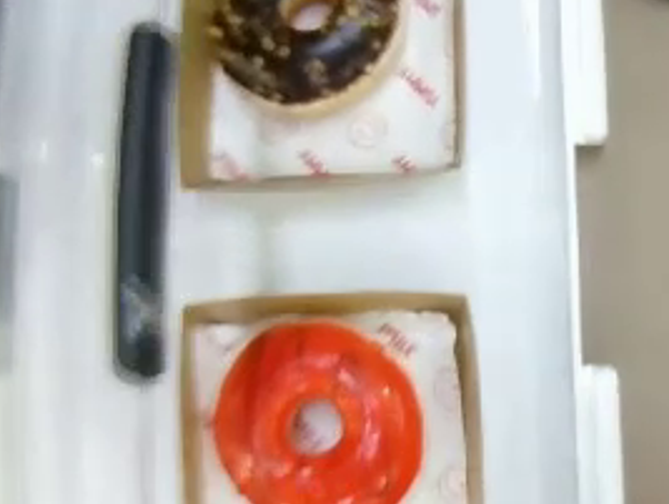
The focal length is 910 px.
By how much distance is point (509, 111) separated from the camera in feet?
1.354

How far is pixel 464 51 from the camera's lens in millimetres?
420

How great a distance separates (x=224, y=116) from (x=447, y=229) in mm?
122

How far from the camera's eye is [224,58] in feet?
1.366

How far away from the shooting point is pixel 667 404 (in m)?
0.388

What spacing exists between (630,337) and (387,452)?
0.122 meters

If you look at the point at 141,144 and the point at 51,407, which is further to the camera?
the point at 51,407

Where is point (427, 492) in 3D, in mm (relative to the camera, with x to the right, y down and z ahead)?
(40, 109, 401)

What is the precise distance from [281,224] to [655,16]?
0.206 metres

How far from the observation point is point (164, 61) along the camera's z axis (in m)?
0.241

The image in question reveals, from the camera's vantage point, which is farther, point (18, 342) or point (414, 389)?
point (18, 342)

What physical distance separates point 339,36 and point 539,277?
141 millimetres

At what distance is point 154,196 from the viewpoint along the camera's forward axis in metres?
0.234

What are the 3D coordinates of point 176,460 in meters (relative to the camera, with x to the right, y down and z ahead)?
(-0.079, 0.100, 0.432)

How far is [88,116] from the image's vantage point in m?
0.463

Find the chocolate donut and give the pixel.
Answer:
(309, 13)

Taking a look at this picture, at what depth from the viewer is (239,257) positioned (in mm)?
435

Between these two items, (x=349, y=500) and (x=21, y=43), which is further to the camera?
(x=21, y=43)
